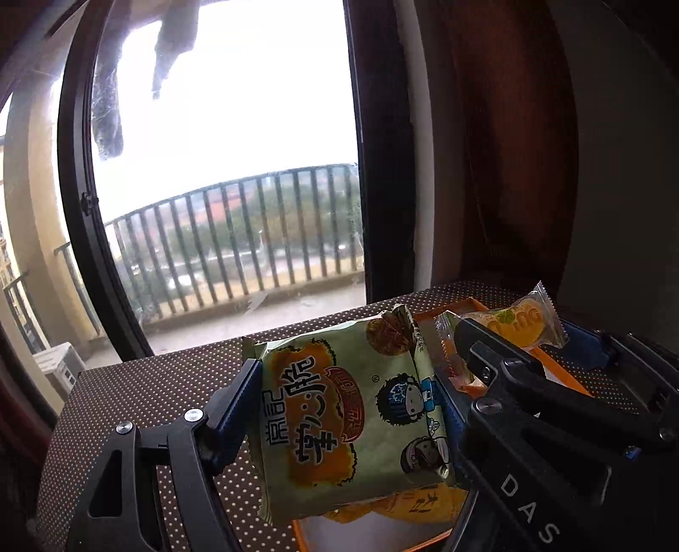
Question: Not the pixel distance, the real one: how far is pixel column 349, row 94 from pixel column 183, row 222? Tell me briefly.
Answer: Estimated: 517 mm.

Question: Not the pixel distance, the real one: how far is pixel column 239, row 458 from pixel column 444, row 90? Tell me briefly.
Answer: Estimated: 759 mm.

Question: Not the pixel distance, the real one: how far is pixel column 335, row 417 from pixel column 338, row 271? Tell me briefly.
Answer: Estimated: 654 mm.

